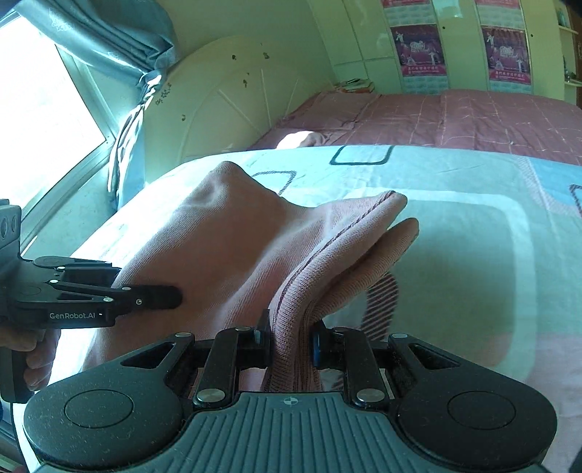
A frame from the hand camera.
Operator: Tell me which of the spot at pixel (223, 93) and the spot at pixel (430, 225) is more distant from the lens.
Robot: The farther one is the spot at pixel (223, 93).
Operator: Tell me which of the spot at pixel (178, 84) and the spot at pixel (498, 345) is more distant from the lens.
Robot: The farther one is the spot at pixel (178, 84).
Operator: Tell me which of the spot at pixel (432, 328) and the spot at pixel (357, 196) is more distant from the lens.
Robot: The farther one is the spot at pixel (357, 196).
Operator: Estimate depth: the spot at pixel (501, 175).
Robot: About 290 mm.
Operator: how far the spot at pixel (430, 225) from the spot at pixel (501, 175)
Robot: Best guess: 162 mm.
